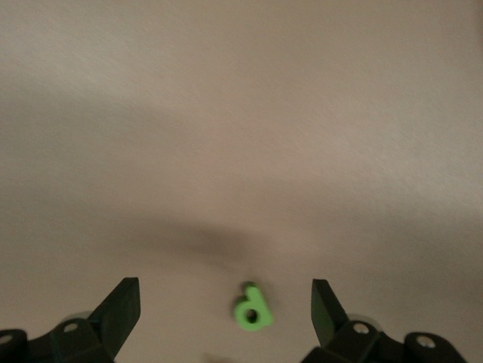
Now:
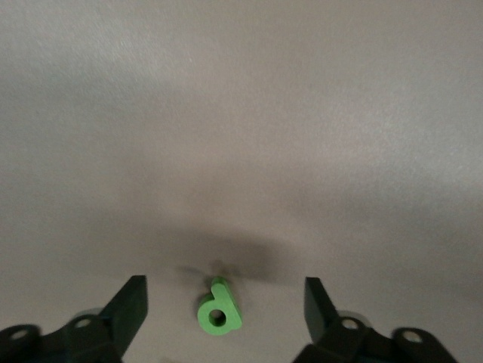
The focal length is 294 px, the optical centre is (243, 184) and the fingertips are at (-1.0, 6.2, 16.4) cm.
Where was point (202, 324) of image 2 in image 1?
[238, 322]
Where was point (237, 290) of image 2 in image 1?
[267, 292]
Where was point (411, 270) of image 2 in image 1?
[410, 272]
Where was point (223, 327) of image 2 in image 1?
[256, 323]
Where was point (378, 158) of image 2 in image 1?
[376, 181]
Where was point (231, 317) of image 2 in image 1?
[263, 315]
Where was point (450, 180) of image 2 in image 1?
[436, 198]
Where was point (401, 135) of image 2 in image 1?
[395, 163]
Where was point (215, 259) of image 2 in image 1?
[247, 264]
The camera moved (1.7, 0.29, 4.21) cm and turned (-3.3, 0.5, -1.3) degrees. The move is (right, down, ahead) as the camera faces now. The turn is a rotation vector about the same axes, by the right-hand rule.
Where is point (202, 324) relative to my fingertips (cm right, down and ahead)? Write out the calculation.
Same point in image 1: (238, 322)
Lens distortion: small
Corrected for the turn = (238, 322) rotated by (3.3, -0.5, 1.3) degrees = (233, 302)
Parallax in x = 233 - 202 = 31 px
Pixels from centre = 233 - 243 = -10 px
Depth = (focal length × move right - pixels from centre × move ahead) / parallax = (294 × 1.7 - (-10) × 4.21) / 31 = (499.8 - (-42.1)) / 31 = 541.9 / 31 = 17.5 cm
Right of the camera = (x - centre x) × depth / focal length = (202 - 243) × 17.5 / 294 = -2.4 cm
Down from the camera = (y - centre y) × depth / focal length = (324 - 184) × 17.5 / 294 = 8.3 cm
Offset = (right, down, depth) - fingertips = (-2.4, 8.3, 17.5) - (-1.0, 6.2, 16.4) = (-1.4, 2.1, 1.1) cm
Between the fingers? no
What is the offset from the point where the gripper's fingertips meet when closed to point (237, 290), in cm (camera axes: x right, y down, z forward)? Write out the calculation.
Same point in image 1: (267, 292)
Lens distortion: small
Corrected for the turn = (267, 292) rotated by (3.3, -0.5, 1.3) degrees = (262, 274)
Parallax in x = 262 - 237 = 25 px
Pixels from centre = 262 - 243 = 19 px
Depth = (focal length × move right - pixels from centre × move ahead) / parallax = (294 × 1.7 - 19 × 4.21) / 25 = (499.8 - 79.99) / 25 = 419.81 / 25 = 16.8 cm
Right of the camera = (x - centre x) × depth / focal length = (237 - 243) × 16.8 / 294 = -0.3 cm
Down from the camera = (y - centre y) × depth / focal length = (290 - 184) × 16.8 / 294 = 6.1 cm
Offset = (right, down, depth) - fingertips = (-0.3, 6.1, 16.8) - (-1.0, 6.2, 16.4) = (0.7, -0.1, 0.4) cm
Between the fingers? yes
